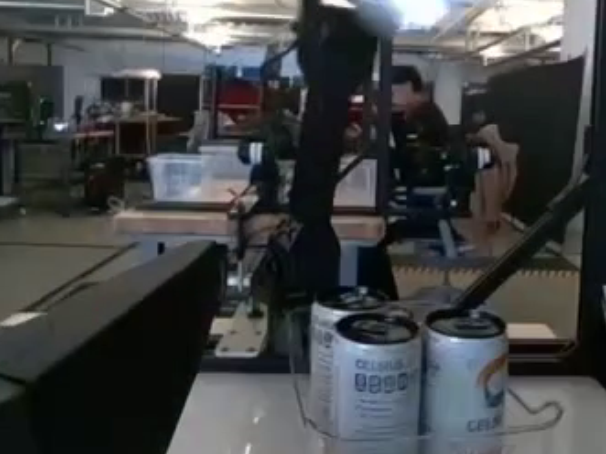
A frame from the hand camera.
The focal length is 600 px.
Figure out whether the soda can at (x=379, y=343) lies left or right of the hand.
left
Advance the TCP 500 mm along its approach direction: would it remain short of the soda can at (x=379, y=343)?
no
